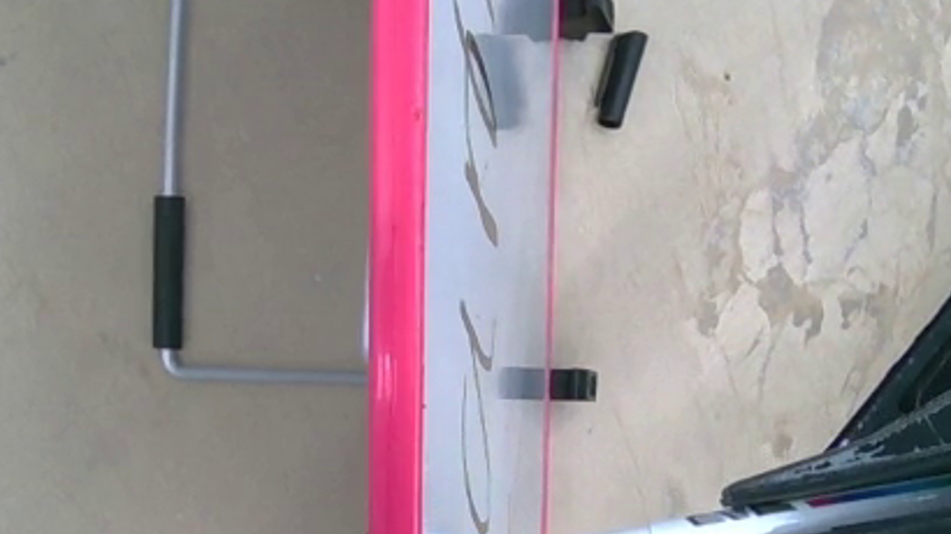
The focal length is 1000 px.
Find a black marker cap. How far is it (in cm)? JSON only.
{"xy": [620, 77], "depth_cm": 42.6}
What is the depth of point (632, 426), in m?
0.454
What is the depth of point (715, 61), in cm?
46.2
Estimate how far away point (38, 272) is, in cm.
32.7
